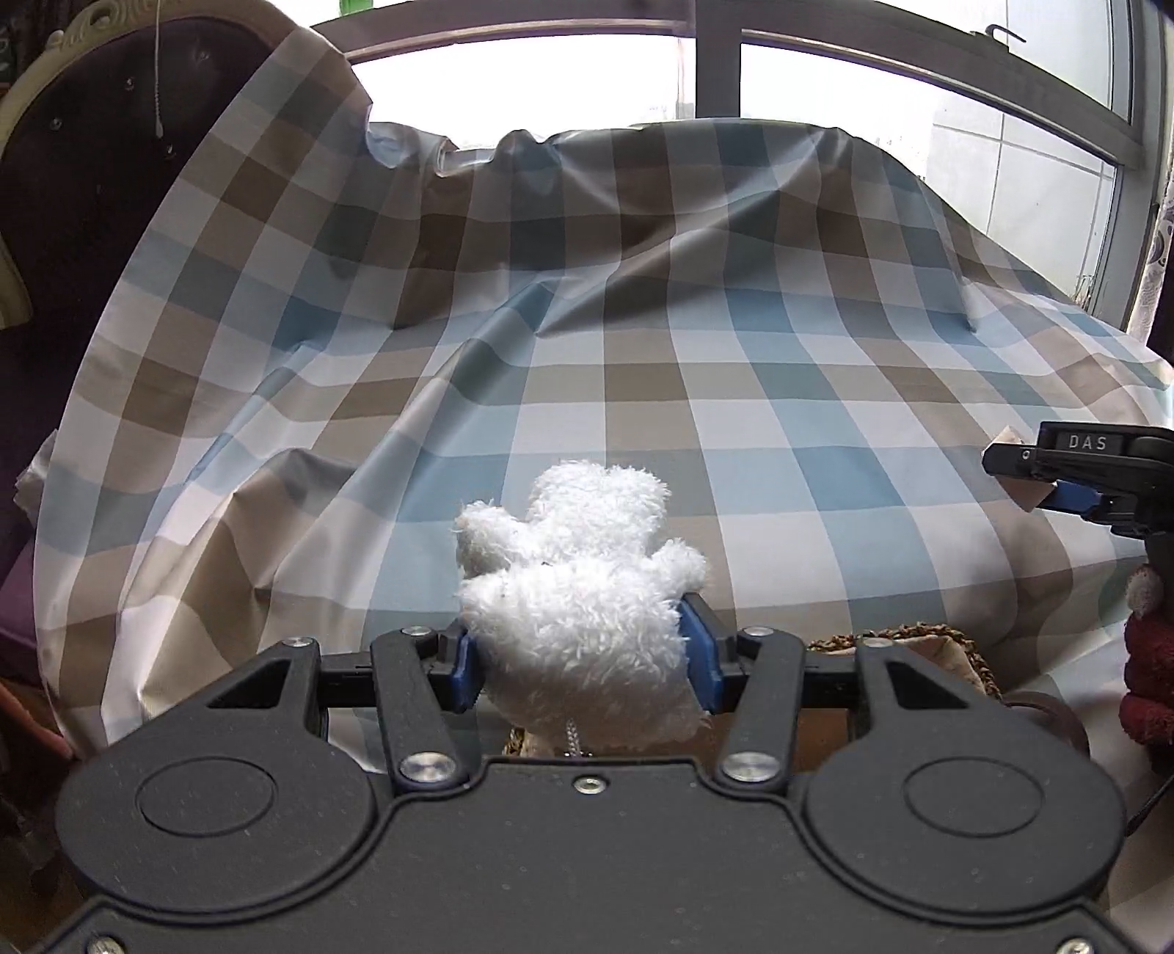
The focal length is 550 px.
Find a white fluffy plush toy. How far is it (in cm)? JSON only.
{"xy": [569, 604], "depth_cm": 11.4}
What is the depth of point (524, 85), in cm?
70.1
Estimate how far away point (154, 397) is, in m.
0.36
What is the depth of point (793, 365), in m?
0.44
